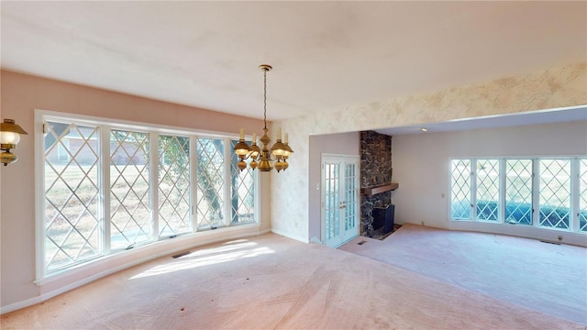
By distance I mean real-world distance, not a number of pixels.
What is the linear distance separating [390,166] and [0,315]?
8.33m

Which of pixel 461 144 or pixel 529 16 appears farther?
pixel 461 144

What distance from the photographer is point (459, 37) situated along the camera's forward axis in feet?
5.74

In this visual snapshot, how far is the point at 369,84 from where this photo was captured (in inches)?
110

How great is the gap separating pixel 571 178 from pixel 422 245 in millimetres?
3811

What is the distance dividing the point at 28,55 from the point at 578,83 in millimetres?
5155

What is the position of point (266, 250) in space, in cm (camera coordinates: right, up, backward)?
(-48, -153, -405)

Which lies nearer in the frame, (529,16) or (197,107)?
(529,16)

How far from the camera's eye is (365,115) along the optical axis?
12.0 feet

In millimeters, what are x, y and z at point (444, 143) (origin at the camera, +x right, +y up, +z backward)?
(4447, 635, -6676)

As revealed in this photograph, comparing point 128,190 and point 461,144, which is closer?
point 128,190

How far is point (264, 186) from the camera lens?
5094mm

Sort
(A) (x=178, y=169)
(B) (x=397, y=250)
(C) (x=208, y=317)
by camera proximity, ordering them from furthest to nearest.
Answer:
(B) (x=397, y=250), (A) (x=178, y=169), (C) (x=208, y=317)

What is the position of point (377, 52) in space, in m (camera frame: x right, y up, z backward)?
(0.74, 0.99, -1.99)

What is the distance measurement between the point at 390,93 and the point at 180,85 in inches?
109

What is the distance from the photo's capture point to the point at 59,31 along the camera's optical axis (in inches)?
66.7

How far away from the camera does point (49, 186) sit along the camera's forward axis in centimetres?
272

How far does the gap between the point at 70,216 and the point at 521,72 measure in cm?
554

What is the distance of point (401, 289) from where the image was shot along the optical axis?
9.40 ft

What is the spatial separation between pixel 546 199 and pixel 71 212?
944 centimetres

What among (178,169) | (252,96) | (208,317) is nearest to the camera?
(208,317)

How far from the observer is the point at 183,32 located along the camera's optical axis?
1691mm

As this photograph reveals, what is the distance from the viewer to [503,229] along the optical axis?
5938 mm
